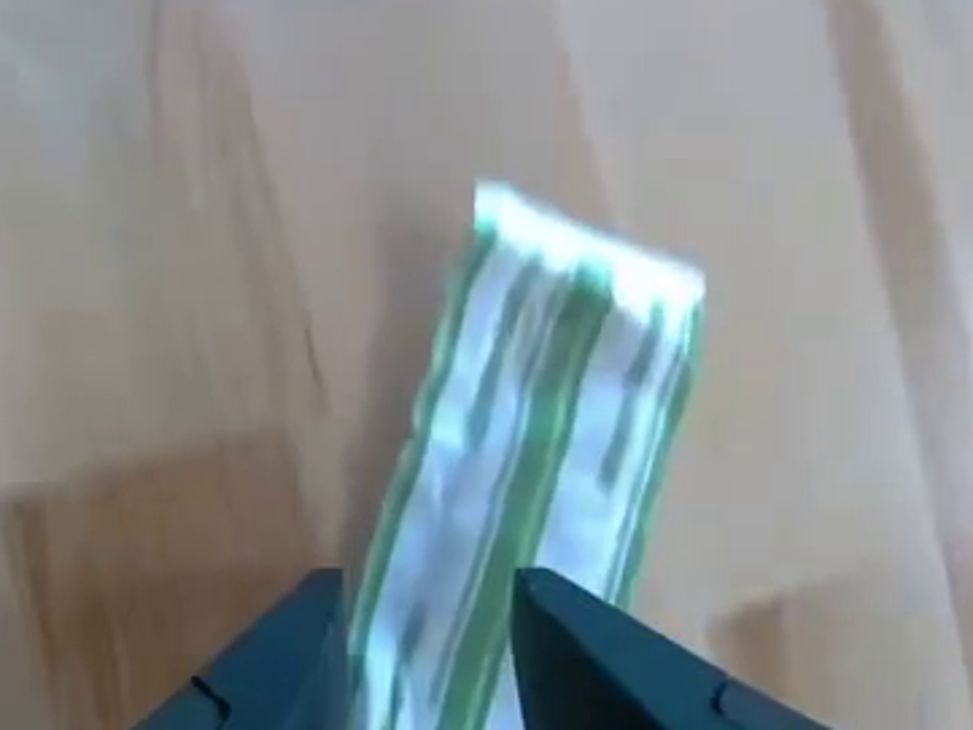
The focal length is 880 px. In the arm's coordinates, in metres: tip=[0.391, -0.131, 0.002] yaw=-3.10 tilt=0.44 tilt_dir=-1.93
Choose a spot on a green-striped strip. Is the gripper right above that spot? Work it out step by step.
Green-striped strip: pixel (529, 515)
Spot straight below the gripper: (429, 589)
Offset right in the image ≈ 0.013 m
Offset up in the image ≈ 0.010 m
Image right, in the arm's axes = (cos(yaw), sin(yaw)) = (cos(-3.10), sin(-3.10)) = (-0.999, -0.042)
Image up, in the arm's axes = (-sin(yaw), cos(yaw)) = (0.042, -0.999)
Move = offset right × image right + offset up × image up = 0.013 × (-0.999, -0.042) + 0.010 × (0.042, -0.999) = (-0.013, -0.011) m
New position = tip + move = (0.391, -0.131) + (-0.013, -0.011) = (0.378, -0.142) m
Distance to move = √((-0.013)² + (-0.011)²) = 0.017 m
Lined up (within 0.02 m)? 0.017 < 0.02, so yes
